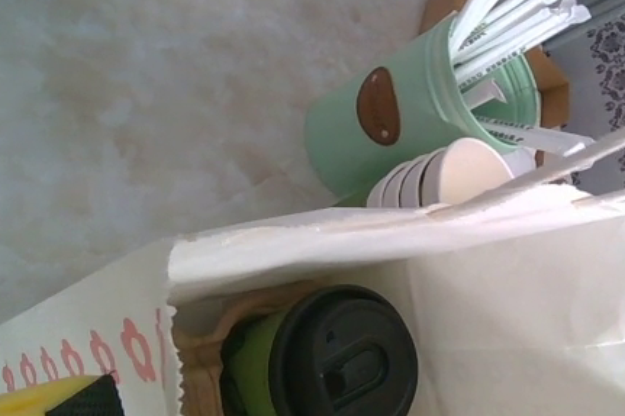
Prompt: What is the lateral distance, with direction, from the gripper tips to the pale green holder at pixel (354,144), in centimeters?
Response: left by 3.6 centimeters

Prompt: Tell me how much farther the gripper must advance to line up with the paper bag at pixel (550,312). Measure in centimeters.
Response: 15.7 centimeters

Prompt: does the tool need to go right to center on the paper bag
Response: yes

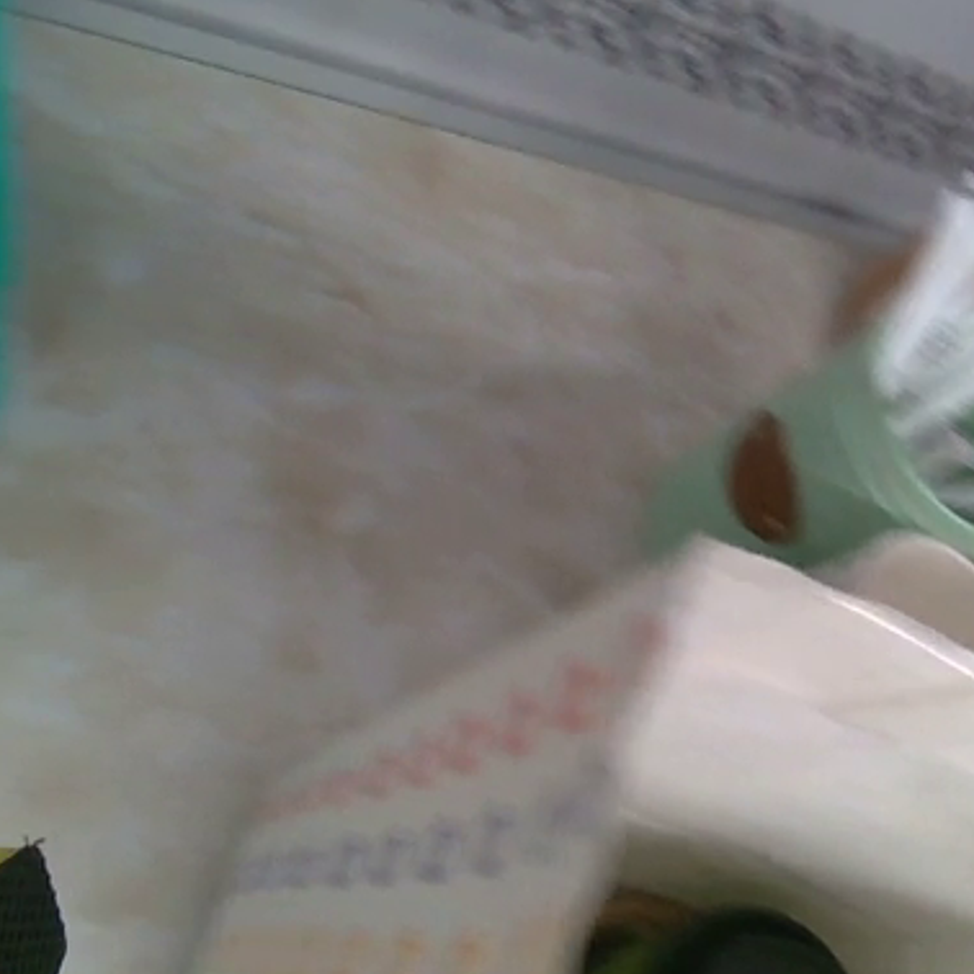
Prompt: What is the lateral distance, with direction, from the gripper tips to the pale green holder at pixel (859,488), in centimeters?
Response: right by 11.7 centimeters

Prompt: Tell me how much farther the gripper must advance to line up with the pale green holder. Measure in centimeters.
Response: 28.9 centimeters

